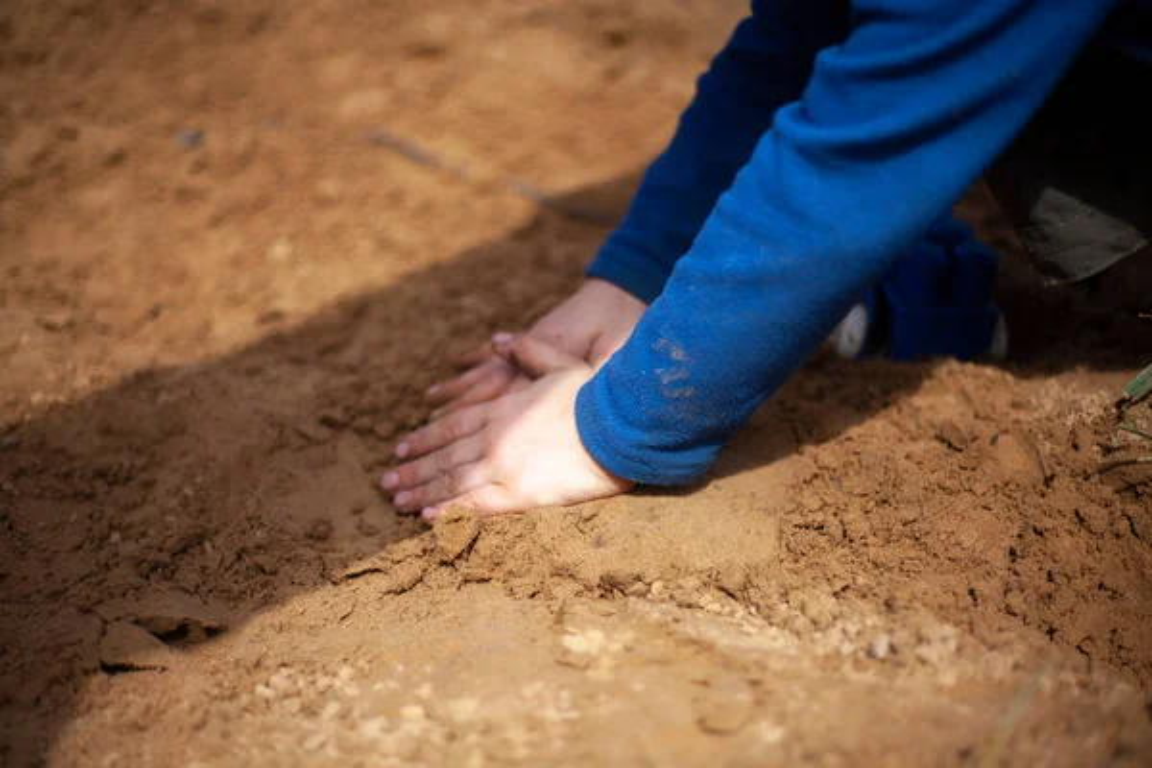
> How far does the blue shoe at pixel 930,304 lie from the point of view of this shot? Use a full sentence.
The camera sees the blue shoe at pixel 930,304 at a depth of 834 millimetres.
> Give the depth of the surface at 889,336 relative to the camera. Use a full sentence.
The range from the camera to the surface at 889,336 is 863 millimetres.
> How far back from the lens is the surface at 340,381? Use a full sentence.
From the lens, the surface at 340,381 is about 885 millimetres away.
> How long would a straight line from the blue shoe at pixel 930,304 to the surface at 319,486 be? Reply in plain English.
Straight-line distance, the blue shoe at pixel 930,304 to the surface at 319,486: 385 millimetres.
